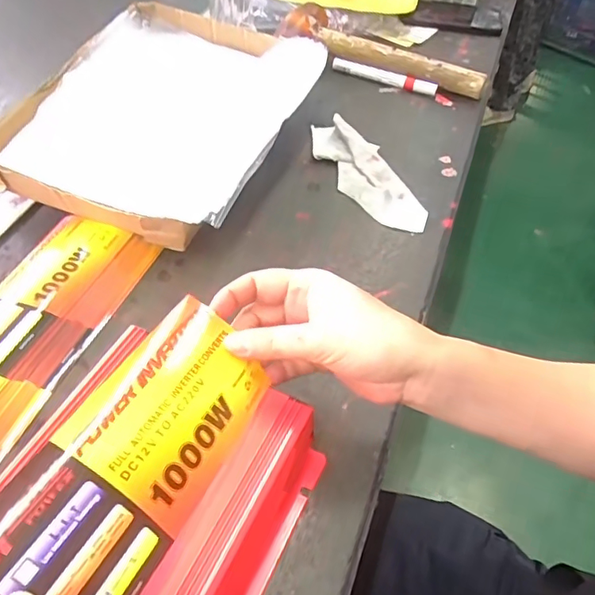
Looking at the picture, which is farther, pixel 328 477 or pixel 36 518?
pixel 328 477

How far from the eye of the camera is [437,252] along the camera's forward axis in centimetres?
49.6

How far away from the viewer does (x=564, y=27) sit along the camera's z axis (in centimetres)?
198.0

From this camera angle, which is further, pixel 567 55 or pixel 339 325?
pixel 567 55

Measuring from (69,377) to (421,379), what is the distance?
271 millimetres

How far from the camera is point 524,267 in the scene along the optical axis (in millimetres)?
1467

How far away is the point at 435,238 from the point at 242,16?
0.41 metres

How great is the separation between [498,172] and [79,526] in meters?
1.64

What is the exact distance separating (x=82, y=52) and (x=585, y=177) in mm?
1616

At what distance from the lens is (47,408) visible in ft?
1.28

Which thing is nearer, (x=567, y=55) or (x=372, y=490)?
(x=372, y=490)

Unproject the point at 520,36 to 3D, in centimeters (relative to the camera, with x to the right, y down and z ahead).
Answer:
(70.4, -82.3, 162.0)

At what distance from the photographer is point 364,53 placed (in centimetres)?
65.5

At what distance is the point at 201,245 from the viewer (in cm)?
49.1

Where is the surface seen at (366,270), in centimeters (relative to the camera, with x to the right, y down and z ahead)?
(6.5, -2.5, 47.5)

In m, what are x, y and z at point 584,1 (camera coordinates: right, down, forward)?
(1.109, -1.144, 1.976)

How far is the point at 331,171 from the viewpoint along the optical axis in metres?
0.55

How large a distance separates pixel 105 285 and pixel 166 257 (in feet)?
0.20

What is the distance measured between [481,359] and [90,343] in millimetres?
302

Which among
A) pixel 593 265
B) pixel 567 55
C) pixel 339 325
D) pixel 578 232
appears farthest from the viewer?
pixel 567 55

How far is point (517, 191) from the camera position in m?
1.60

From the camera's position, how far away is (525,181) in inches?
63.92

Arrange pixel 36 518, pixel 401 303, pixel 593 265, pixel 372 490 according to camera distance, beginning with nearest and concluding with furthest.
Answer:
pixel 36 518
pixel 372 490
pixel 401 303
pixel 593 265
